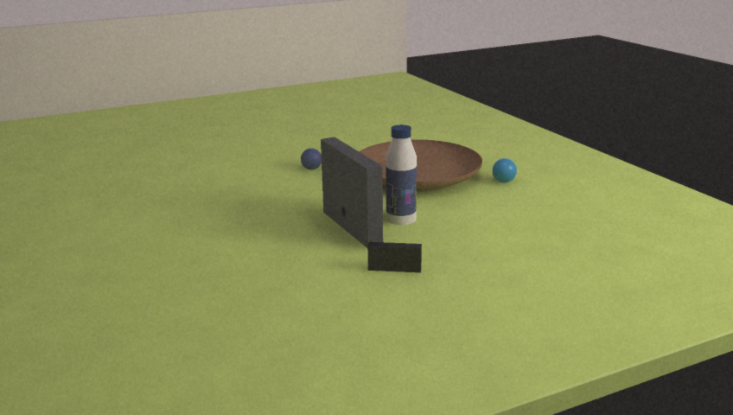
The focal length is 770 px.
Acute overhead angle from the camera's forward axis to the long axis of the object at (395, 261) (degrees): 82 degrees
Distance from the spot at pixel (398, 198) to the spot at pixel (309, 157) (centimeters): 28.7 centimeters
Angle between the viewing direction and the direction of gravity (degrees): 67 degrees
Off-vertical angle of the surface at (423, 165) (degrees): 90 degrees
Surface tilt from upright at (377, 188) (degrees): 0 degrees
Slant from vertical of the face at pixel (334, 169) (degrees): 0 degrees
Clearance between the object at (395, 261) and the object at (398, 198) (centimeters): 14.1 centimeters
